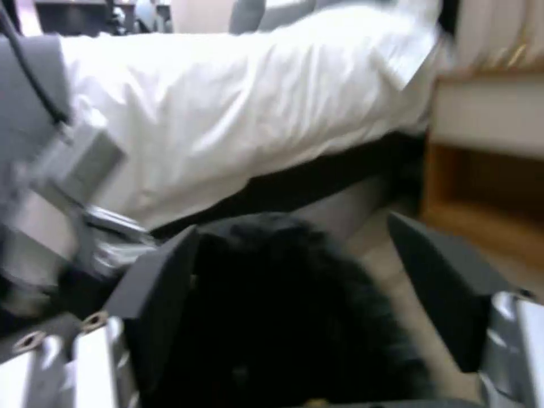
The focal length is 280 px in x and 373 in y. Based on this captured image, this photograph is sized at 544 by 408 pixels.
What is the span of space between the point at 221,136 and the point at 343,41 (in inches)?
17.05

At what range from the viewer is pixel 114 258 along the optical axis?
0.626 ft

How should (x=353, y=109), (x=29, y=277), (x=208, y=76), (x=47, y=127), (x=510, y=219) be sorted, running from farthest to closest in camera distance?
(x=510, y=219) → (x=353, y=109) → (x=208, y=76) → (x=47, y=127) → (x=29, y=277)

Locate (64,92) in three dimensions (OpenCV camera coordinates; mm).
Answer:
(-326, -128, 436)

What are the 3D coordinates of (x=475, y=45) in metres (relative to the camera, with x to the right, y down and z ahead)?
(0.800, -0.457, 1.083)

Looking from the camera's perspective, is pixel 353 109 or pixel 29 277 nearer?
pixel 29 277

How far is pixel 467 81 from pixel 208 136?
0.80 metres

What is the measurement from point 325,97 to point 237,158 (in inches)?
10.83

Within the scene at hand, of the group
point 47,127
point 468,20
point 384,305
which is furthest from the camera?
point 468,20

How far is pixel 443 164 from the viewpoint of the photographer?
40.99 inches

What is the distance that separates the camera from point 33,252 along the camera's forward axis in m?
0.17

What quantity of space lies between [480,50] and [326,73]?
78.2 cm

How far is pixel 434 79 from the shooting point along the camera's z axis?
3.013 ft

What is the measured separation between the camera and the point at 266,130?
626mm

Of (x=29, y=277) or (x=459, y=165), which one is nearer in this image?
(x=29, y=277)

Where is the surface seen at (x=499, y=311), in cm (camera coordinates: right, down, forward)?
(6.6, 2.4, 8.0)

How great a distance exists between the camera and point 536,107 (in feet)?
2.37

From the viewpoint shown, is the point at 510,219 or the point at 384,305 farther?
the point at 510,219

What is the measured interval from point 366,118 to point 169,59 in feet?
1.80

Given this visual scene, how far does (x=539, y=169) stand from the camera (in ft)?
3.16

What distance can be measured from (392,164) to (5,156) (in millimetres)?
1047

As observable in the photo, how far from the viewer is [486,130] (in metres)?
0.83

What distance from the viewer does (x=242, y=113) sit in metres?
0.59
